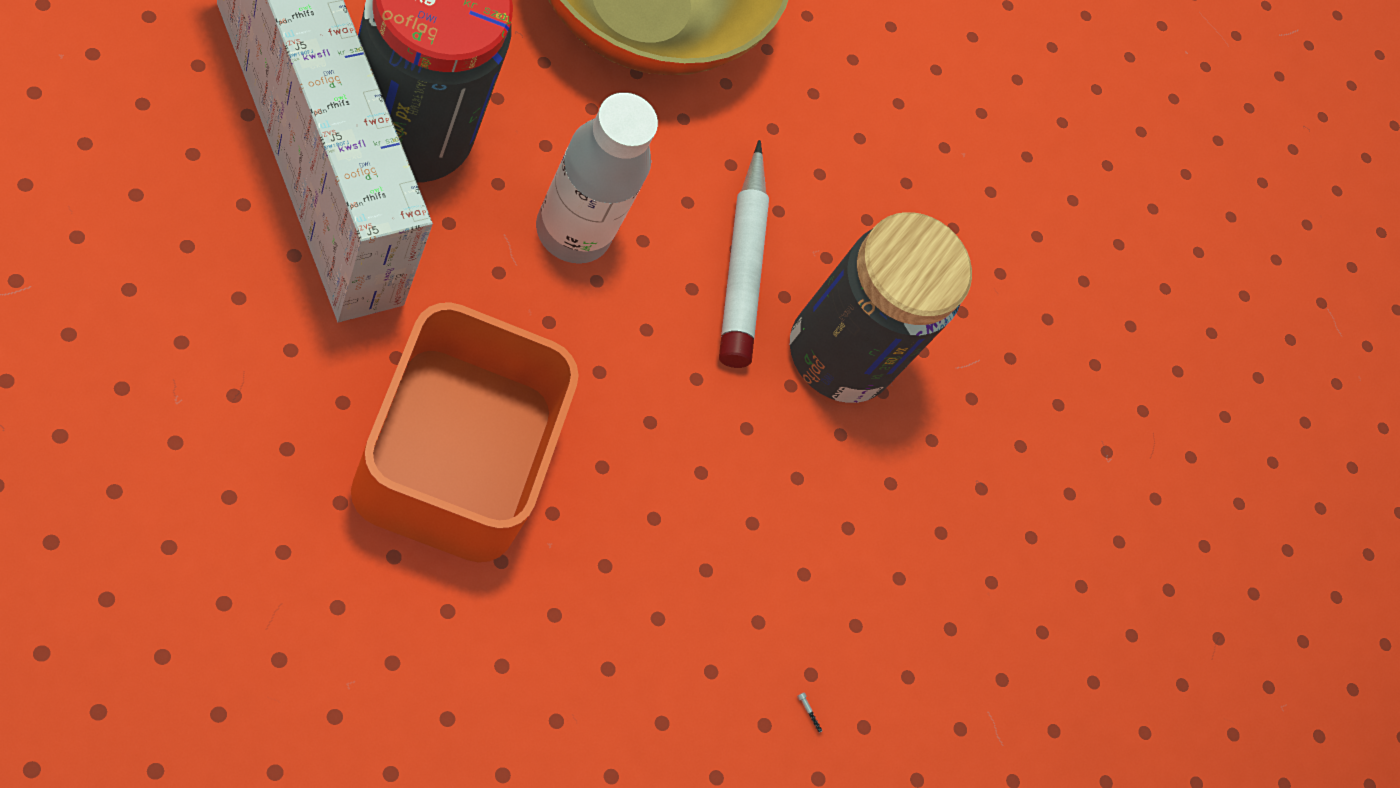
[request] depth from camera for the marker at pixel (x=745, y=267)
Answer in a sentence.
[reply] Judging by eye, the marker at pixel (x=745, y=267) is 42.0 inches from the camera.
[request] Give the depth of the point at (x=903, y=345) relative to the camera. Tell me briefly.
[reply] The camera depth at the point at (x=903, y=345) is 39.2 inches.
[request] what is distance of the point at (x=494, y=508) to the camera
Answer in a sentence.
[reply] In this image, the depth of the point at (x=494, y=508) is roughly 38.8 inches.
